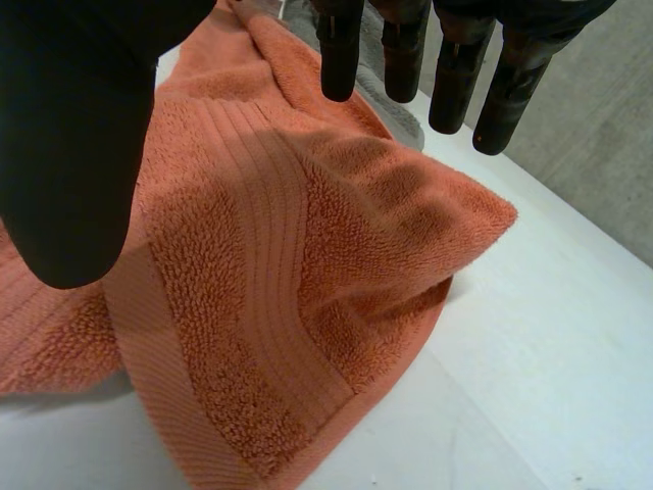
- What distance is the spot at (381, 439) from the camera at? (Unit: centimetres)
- 16 centimeters
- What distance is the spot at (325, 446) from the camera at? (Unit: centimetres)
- 14 centimeters
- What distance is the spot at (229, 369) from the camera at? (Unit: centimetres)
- 15 centimeters
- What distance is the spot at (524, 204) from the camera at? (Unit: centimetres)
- 50 centimeters
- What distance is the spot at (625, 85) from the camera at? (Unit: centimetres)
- 56 centimeters
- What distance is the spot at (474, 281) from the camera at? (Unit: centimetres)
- 28 centimeters
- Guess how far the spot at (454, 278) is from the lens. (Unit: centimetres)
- 27 centimeters
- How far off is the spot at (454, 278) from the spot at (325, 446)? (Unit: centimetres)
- 17 centimeters
